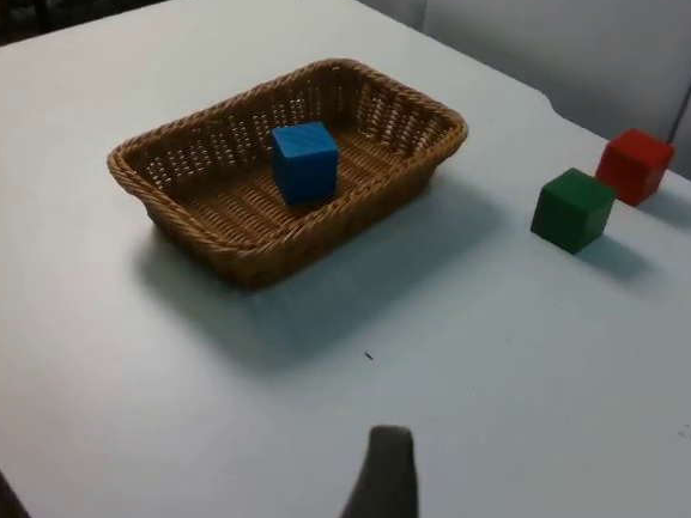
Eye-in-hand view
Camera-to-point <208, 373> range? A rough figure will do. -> 54 cm
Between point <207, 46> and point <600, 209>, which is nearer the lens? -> point <600, 209>
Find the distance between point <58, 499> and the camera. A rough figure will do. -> 46 cm
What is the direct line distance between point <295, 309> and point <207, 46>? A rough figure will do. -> 48 cm
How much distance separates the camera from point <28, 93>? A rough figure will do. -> 83 cm
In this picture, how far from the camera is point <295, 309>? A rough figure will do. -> 59 cm
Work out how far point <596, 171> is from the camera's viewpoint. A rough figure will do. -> 73 cm
